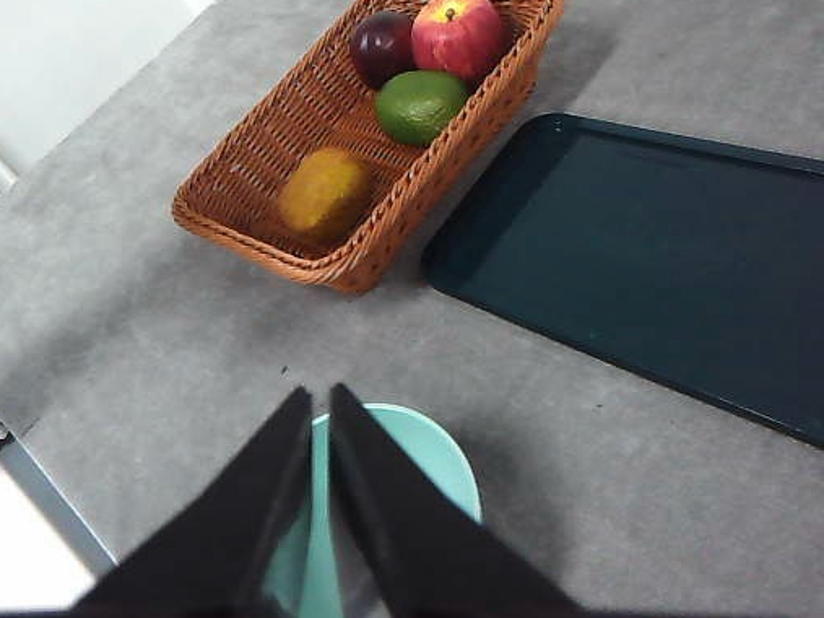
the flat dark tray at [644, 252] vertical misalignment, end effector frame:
0.09 m down
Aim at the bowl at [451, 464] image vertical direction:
down
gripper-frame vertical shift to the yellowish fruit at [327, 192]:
0.08 m down
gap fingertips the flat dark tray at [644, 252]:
0.36 m
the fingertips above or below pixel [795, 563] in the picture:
above
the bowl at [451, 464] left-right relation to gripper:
right
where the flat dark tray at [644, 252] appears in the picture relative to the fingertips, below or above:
above
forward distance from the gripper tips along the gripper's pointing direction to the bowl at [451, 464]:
0.18 m
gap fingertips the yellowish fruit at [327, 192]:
0.38 m
